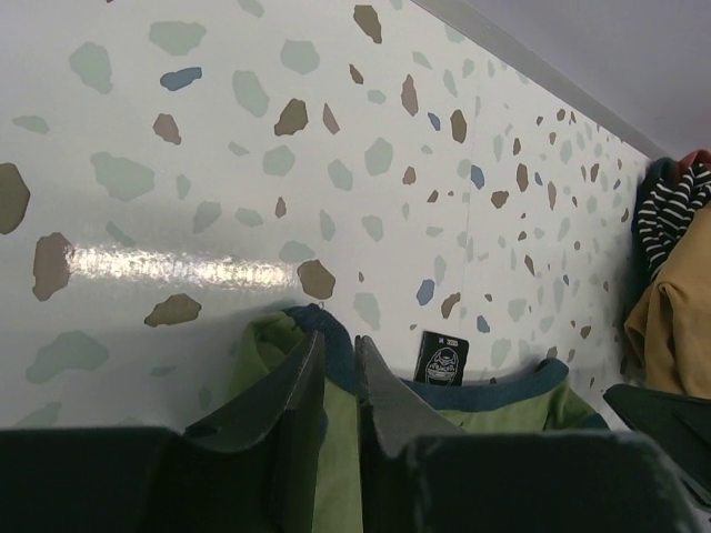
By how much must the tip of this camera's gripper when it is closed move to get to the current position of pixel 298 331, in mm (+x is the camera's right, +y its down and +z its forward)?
(-18, 0, 25)

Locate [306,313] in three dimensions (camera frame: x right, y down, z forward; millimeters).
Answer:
(-23, 18, 177)

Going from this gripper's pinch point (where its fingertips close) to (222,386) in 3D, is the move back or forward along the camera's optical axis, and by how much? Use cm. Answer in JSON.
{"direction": "forward", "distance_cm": 2.1}

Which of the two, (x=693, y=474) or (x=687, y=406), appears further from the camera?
(x=687, y=406)

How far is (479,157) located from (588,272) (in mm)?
166

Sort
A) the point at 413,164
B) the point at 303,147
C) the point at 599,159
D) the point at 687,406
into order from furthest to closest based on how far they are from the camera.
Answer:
the point at 599,159, the point at 687,406, the point at 413,164, the point at 303,147

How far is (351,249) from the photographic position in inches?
8.12

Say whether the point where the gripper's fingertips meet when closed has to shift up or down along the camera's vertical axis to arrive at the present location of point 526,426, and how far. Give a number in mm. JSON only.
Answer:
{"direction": "down", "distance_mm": 80}

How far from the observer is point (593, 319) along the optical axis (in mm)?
368

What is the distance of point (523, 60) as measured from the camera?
301 millimetres

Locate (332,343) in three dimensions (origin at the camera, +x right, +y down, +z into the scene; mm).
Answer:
(-13, 31, 185)

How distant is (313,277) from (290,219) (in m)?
0.03

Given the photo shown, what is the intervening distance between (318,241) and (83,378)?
0.334ft

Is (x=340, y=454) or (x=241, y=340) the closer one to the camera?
(x=241, y=340)

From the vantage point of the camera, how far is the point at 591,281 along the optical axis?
0.36 m

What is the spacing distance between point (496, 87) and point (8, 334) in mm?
275

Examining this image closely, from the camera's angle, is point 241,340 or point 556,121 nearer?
point 241,340

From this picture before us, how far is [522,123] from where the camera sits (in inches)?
11.51

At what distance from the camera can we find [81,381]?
0.458 feet

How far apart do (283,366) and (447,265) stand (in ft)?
0.52

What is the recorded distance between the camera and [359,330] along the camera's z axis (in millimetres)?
211

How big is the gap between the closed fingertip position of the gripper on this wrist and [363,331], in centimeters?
6.5

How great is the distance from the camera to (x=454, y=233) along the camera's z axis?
252mm

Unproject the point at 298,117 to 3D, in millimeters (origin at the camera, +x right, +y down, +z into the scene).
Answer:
(-28, -66, 186)

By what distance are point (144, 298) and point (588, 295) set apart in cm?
33.8

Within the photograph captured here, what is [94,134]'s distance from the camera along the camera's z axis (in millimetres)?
140

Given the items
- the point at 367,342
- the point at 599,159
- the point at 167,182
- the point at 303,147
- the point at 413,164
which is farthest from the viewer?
the point at 599,159
